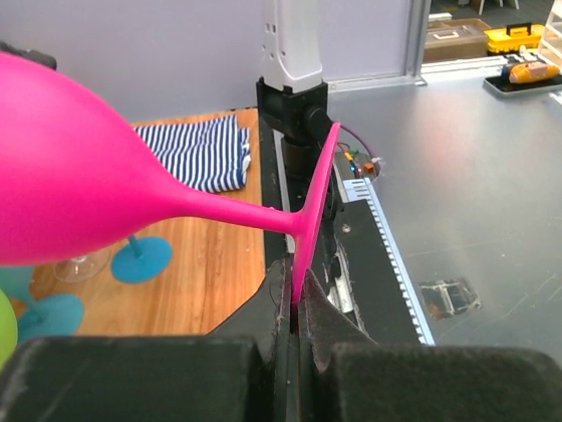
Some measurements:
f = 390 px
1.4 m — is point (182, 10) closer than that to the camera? yes
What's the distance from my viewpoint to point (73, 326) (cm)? 42 cm
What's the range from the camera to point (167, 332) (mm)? 410 mm
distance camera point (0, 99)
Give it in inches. 5 in
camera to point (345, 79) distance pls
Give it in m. 0.81 m
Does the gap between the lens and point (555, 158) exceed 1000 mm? no
